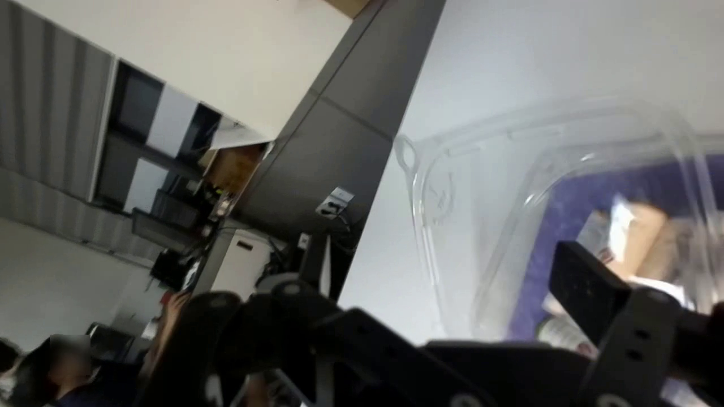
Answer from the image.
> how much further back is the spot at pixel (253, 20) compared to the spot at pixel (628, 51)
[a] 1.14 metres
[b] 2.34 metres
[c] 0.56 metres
a
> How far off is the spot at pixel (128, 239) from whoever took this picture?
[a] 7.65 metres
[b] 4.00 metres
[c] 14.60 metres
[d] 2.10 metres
b
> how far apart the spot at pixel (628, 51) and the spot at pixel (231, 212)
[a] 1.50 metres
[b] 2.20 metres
b
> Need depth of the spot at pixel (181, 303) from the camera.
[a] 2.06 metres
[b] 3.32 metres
a
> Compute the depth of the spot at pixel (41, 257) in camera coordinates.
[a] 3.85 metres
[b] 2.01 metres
a
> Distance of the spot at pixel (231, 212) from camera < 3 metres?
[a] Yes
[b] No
a
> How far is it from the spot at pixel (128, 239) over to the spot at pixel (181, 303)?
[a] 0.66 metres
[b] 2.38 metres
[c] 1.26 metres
b
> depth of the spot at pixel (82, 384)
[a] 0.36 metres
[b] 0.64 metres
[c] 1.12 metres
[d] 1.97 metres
d
